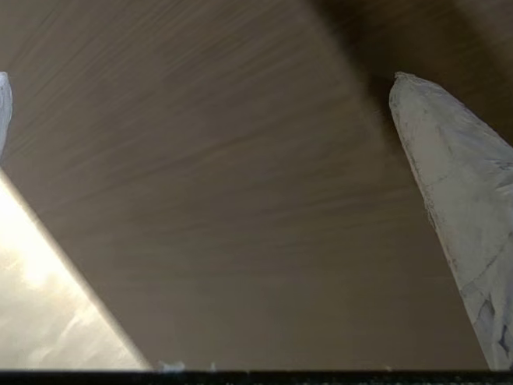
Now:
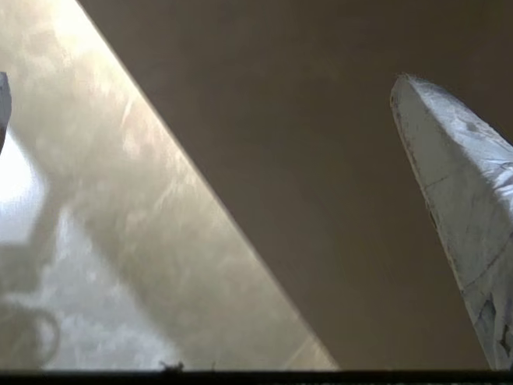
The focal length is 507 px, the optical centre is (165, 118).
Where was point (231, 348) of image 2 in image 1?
out of view
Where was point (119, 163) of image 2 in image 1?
[20, 295]
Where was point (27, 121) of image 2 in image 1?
out of view
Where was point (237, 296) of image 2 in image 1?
out of view
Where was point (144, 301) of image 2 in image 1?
out of view
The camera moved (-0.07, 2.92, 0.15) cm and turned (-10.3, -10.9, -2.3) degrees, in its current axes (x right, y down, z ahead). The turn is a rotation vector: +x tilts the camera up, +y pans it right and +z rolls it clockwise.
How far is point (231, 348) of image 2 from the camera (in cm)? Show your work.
Match in image 1: out of view, so can't triangulate
Depth by eye ≈ 56.3 cm
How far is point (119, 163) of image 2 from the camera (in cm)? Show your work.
Match in image 1: (20, 295)
Lens distortion: small
With the camera's turn undone = (20, 295) rotated by (10.3, 10.9, 2.3) degrees = (120, 190)
Shift in y = 190 − 163 = 27 px
Pixels from centre = 190 − 118 = 72 px
Depth = (focal length × move down − pixels from centre × move ahead) / shift = (507 × 2.92 − 72 × 0.15) / 27 = (1480.44 − 10.8) / 27 = 1469.64 / 27 = 54.4 cm
